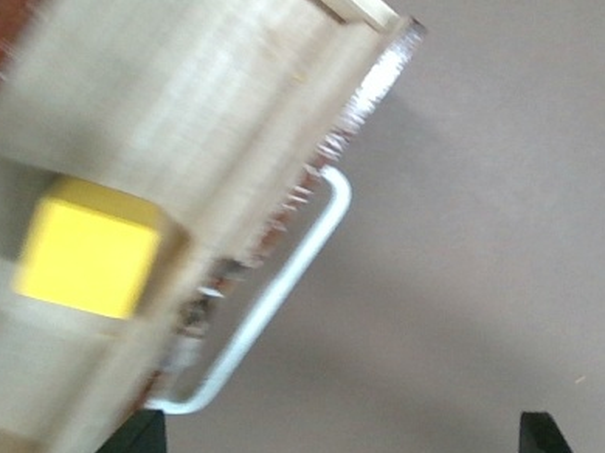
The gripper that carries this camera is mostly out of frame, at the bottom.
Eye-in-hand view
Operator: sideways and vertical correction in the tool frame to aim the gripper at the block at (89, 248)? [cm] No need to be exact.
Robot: 14 centimeters to the left, 3 centimeters up.
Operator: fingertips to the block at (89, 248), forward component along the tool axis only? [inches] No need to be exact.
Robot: About 6 inches.
